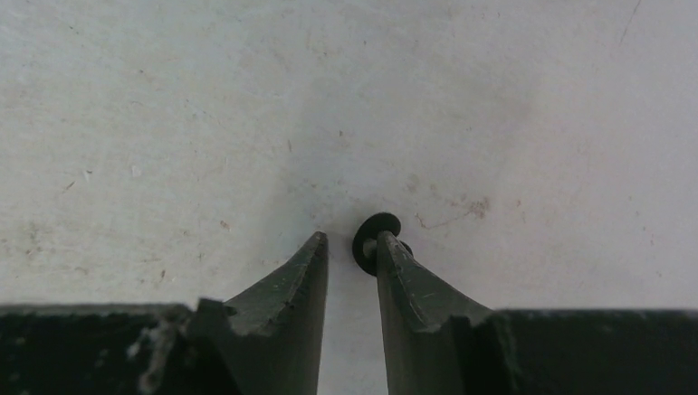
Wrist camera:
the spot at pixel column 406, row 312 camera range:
8 cm
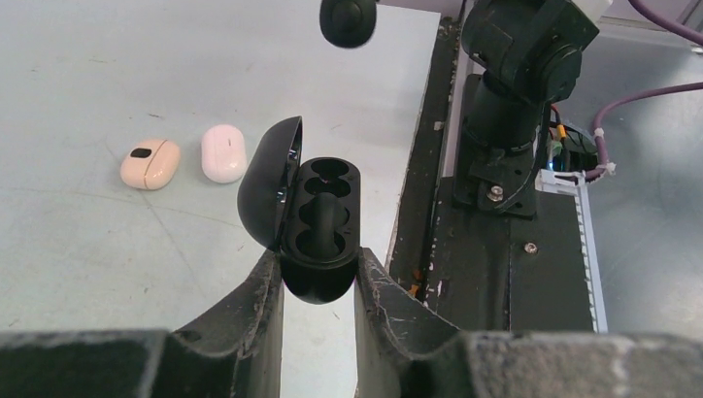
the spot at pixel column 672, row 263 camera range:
34 cm
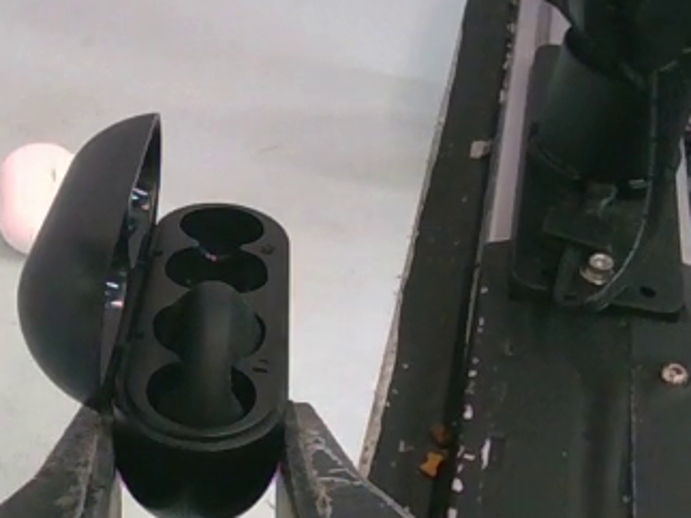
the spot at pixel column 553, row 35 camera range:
56 cm
